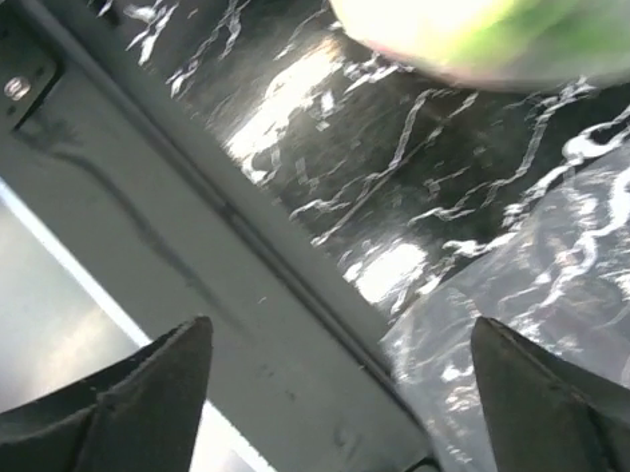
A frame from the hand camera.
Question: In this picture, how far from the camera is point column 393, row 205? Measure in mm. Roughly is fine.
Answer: 377 mm

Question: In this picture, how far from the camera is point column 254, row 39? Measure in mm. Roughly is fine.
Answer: 387 mm

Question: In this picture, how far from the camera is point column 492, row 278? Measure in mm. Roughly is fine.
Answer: 366 mm

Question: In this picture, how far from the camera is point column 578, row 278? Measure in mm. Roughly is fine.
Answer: 350 mm

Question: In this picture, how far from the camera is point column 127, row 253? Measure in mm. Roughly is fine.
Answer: 431 mm

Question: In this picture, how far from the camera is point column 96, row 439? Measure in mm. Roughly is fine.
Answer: 82 mm

